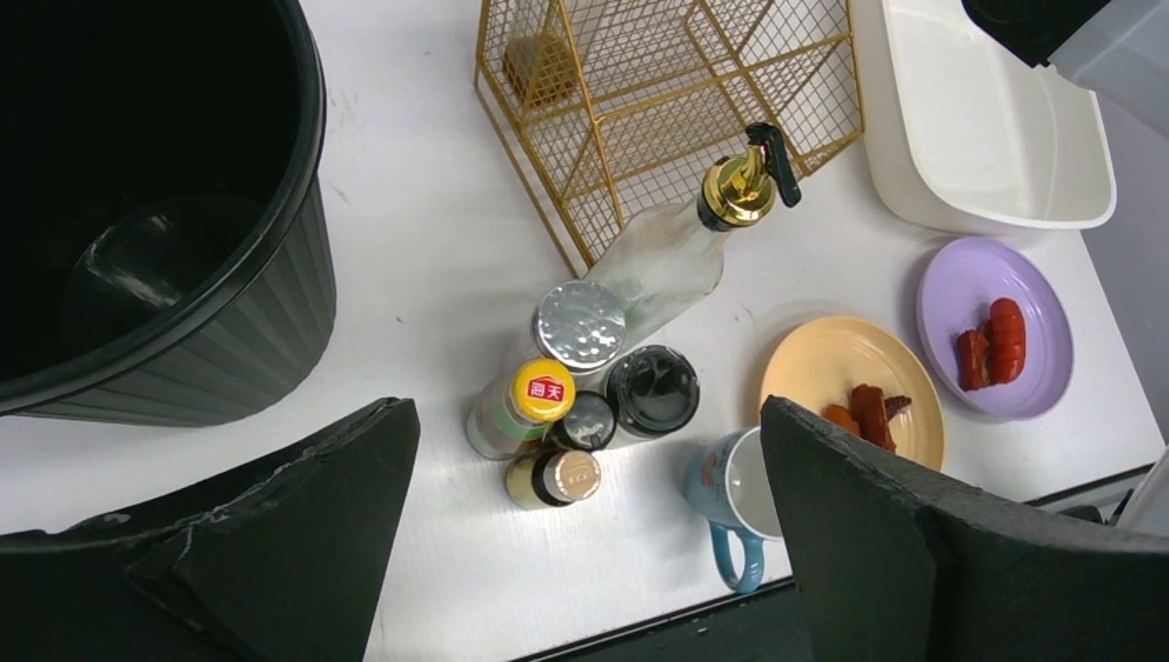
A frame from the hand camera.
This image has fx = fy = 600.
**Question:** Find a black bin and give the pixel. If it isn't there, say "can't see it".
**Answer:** [166, 207]

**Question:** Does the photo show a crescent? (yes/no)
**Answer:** no

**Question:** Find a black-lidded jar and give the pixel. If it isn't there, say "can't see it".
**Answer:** [652, 390]

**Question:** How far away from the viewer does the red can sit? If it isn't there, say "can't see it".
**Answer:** can't see it

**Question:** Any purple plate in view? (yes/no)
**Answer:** yes

